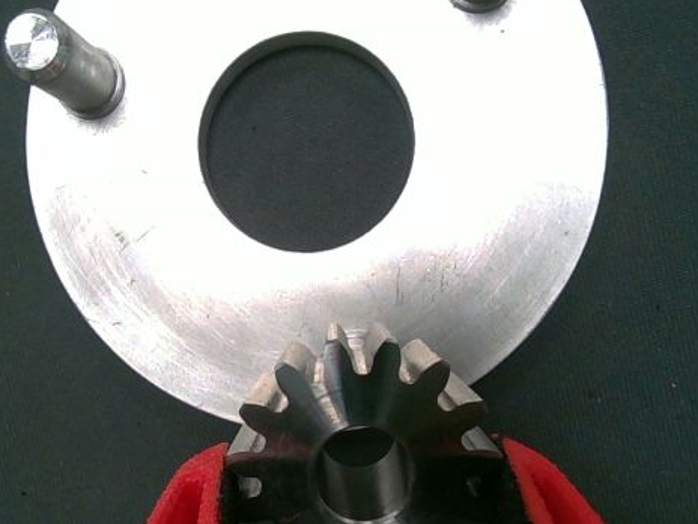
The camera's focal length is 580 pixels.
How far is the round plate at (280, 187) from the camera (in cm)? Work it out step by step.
Real size ≈ 12.9 cm
Edge pixels: (32, 187), (599, 187)
Size in the image = 599 - 32 = 567 px
Depth = focal length · real size / size in the image = 580 · 12.9 / 567 = 13.2 cm
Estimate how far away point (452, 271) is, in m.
0.13
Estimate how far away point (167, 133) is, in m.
0.13
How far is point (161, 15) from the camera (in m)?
0.13
